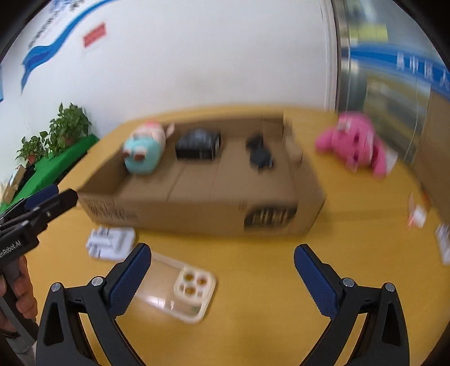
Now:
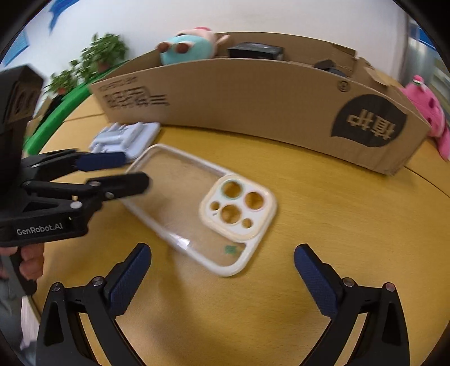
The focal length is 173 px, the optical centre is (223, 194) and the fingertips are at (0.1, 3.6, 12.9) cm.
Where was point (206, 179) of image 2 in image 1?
[173, 271]
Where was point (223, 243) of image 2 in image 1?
[189, 306]
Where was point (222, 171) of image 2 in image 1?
[182, 264]
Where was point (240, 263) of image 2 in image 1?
[200, 315]
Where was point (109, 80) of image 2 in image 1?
[92, 197]
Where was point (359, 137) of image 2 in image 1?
[264, 228]
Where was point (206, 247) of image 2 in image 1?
[180, 309]
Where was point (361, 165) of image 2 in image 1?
[275, 237]
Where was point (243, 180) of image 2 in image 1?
[194, 269]
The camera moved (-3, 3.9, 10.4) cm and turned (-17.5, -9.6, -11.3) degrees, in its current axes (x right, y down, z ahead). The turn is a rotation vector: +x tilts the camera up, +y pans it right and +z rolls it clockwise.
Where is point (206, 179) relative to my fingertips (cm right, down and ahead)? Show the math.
Match in image 1: (173, 271)
Lens distortion: too large to triangulate
Depth by eye ≈ 15.2 cm
Right of the camera = (x - centre x) * depth / focal length = (206 - 223) * 15.2 / 173 = -1.5 cm
Down from the camera = (y - centre y) * depth / focal length = (179 - 194) * 15.2 / 173 = -1.3 cm
From the fingertips = (right, down, depth) - fingertips = (-1.5, -1.3, 15.2) - (0.1, 3.6, 12.9) = (-1.6, -4.9, 2.3) cm
Between the fingers? no
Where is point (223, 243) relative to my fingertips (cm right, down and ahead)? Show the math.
Match in image 1: (189, 306)
Lens distortion: too large to triangulate
Depth by eye ≈ 12.2 cm
Right of the camera = (x - centre x) * depth / focal length = (223 - 223) * 12.2 / 173 = 0.0 cm
Down from the camera = (y - centre y) * depth / focal length = (243 - 194) * 12.2 / 173 = 3.5 cm
From the fingertips = (right, down, depth) - fingertips = (0.0, 3.5, 12.2) - (0.1, 3.6, 12.9) = (-0.1, -0.1, -0.7) cm
Between the fingers? yes
